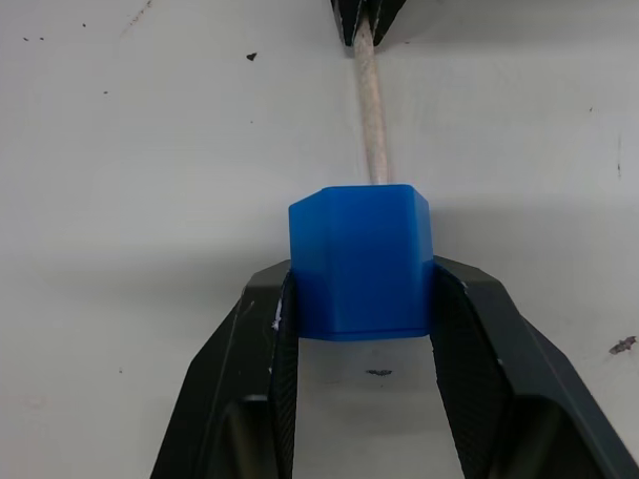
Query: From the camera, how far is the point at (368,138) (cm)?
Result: approx. 10.4 centimeters
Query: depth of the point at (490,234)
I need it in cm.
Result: approx. 10.0 centimeters
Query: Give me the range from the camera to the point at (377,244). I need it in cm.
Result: approx. 8.0 centimeters
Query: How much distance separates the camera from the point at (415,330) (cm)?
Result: approx. 7.9 centimeters
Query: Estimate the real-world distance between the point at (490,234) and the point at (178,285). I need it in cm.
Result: approx. 7.7 centimeters
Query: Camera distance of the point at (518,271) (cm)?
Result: approx. 9.8 centimeters
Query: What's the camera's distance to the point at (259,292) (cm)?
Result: approx. 7.9 centimeters
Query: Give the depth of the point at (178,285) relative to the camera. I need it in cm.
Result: approx. 10.0 centimeters
